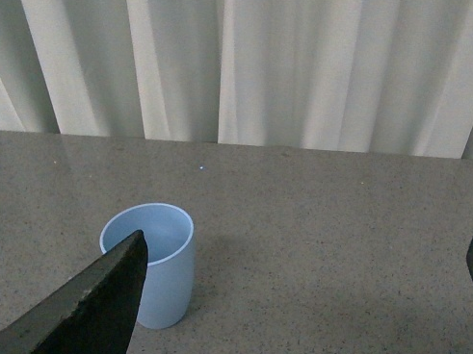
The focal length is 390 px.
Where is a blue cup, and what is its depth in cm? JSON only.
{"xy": [167, 225], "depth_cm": 37.7}
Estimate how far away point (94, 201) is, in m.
0.540
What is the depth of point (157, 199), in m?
0.548
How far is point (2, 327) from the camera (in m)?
0.366
